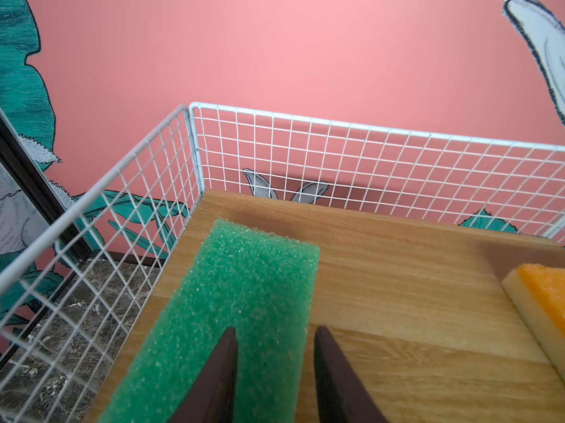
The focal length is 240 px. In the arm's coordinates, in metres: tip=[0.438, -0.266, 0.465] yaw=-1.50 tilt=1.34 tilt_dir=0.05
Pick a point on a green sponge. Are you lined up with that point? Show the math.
Green sponge: at (246, 289)
Where the gripper would land if it went straight down: (269, 354)
Error right in the picture ~ -0.011 m
Error up in the picture ~ 0.027 m
Picture right, in the arm's axes = (cos(yaw), sin(yaw)) = (cos(-1.50), sin(-1.50)) = (0.071, -0.997)
Picture up, in the arm's axes = (-sin(yaw), cos(yaw)) = (0.997, 0.071)
Move = error right * picture right + error up * picture up = -0.011 * (0.071, -0.997) + 0.027 * (0.997, 0.071) = (0.026, 0.013) m
New position = tip + move = (0.438, -0.266) + (0.026, 0.013) = (0.464, -0.253) m
Length of the move = sqrt(0.026**2 + 0.013**2) = 0.029 m
Lined up (within 0.02 m)? 0.029 >= 0.02, so no
